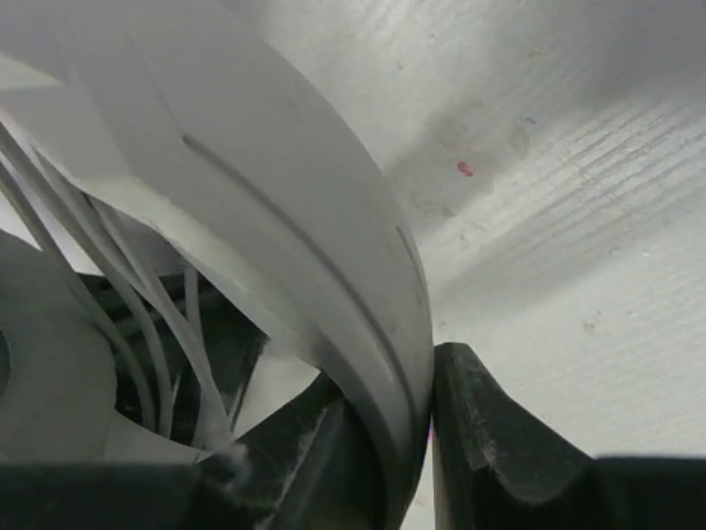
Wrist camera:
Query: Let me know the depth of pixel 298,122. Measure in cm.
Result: 10.3 cm
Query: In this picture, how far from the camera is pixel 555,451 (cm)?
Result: 7.8 cm
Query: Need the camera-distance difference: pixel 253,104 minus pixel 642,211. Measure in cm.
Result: -7.4 cm
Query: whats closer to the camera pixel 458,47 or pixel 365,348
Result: pixel 365,348
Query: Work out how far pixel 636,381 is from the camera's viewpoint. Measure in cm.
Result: 21.0 cm
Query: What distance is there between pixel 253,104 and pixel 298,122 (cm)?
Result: 0.9 cm
